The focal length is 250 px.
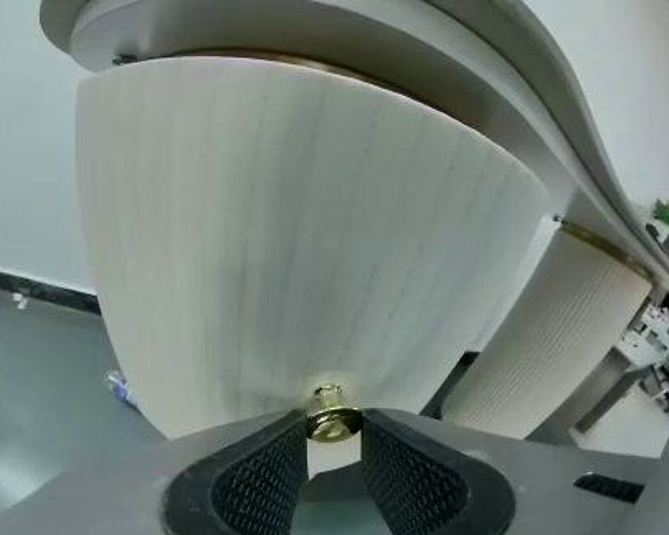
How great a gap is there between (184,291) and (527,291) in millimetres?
731

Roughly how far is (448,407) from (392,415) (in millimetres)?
828

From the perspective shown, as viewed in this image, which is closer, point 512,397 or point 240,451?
point 240,451

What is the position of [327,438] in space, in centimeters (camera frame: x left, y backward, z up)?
(0.3, -9.6, -7.6)

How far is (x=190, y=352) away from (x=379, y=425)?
8.6 centimetres

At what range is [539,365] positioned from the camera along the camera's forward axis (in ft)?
1.575

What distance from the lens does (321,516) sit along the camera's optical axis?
0.424 metres

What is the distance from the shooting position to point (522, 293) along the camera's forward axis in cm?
57.9

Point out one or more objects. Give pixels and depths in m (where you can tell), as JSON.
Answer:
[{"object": "small brass knob", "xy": [327, 413], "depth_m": 0.098}, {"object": "drawer", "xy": [306, 248]}]

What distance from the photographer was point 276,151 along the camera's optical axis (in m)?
0.073

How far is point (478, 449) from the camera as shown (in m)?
0.057

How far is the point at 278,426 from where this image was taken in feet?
0.265

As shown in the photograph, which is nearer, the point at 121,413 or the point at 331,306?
the point at 331,306

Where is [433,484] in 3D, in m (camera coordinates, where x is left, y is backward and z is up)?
(-0.029, -0.054, -0.062)

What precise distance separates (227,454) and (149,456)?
0.088ft

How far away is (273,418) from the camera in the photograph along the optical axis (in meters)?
0.089

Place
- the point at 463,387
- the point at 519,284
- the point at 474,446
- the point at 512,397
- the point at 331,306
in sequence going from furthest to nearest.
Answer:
the point at 519,284, the point at 463,387, the point at 512,397, the point at 331,306, the point at 474,446

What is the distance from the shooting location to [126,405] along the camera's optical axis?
0.502 metres
